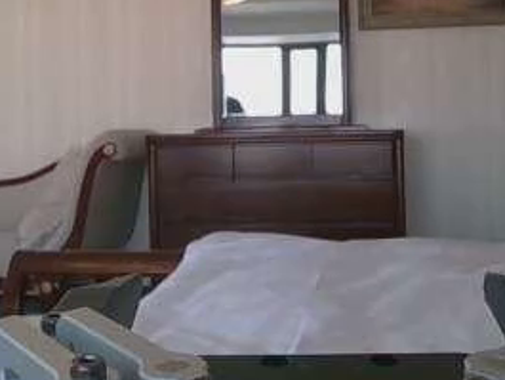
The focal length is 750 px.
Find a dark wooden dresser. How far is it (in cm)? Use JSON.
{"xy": [284, 182], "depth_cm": 333.0}
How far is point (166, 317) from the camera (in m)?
1.127
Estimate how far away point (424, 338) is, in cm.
95.1
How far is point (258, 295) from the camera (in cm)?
117.8
